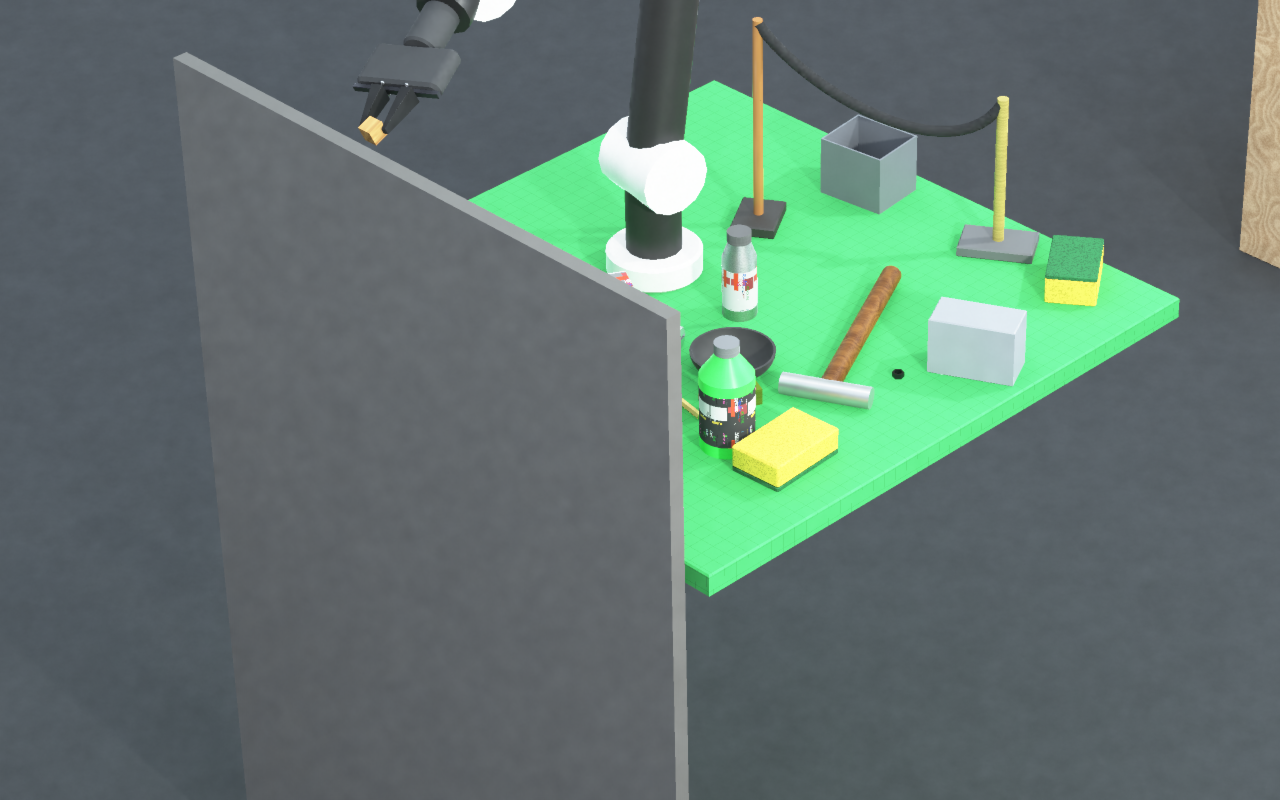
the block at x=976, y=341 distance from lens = 4.46m.
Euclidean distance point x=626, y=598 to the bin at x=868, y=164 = 0.85m.
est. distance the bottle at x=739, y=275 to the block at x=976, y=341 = 0.31m.
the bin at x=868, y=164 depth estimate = 4.79m.
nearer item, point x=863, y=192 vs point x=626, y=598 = Point x=626, y=598.
